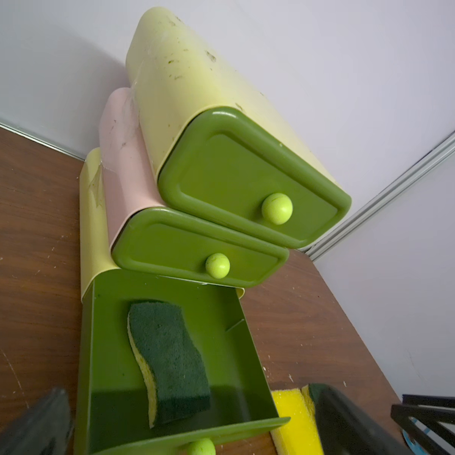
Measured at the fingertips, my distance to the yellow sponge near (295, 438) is 28.6cm.
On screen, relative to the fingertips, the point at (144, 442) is lower.
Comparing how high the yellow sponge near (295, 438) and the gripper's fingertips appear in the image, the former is lower.
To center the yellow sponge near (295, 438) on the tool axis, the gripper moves 12.2cm to the right and 23.6cm down.
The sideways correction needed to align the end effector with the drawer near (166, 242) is 2.0cm to the left.
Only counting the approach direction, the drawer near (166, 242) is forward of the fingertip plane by 13.0cm.
